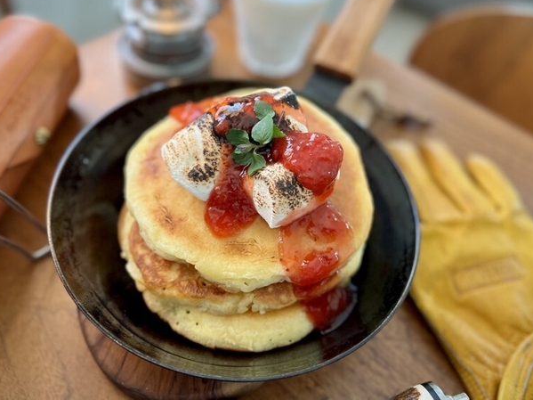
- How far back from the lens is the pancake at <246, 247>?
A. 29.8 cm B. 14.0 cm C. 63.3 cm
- A.
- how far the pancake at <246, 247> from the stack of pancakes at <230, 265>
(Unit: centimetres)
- 1.2 cm
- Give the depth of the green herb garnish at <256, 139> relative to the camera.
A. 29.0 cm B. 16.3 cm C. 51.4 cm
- A.
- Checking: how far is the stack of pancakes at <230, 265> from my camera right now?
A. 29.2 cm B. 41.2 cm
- A.
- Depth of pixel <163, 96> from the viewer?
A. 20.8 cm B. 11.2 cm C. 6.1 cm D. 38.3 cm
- D.
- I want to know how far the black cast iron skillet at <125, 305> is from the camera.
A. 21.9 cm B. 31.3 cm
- B.
